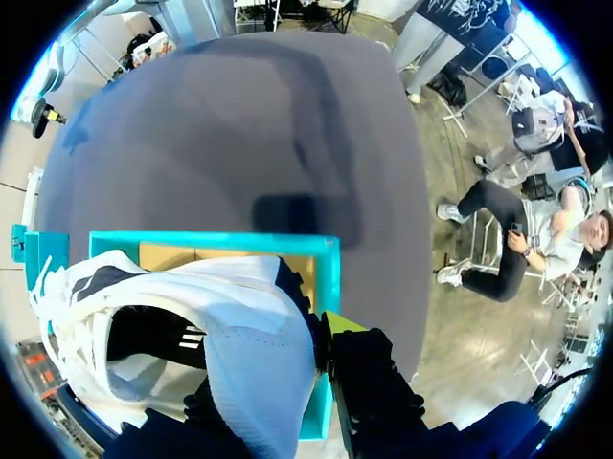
Looking at this photo, what's the depth of the spot at (209,211)?
=> The depth is 332 millimeters.
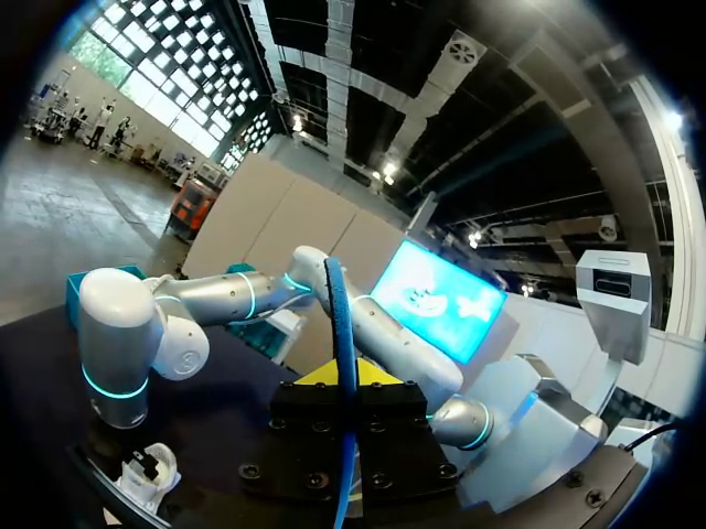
Looking at this photo, what's the depth of the spot at (300,148)?
=> The depth is 7191 millimeters.
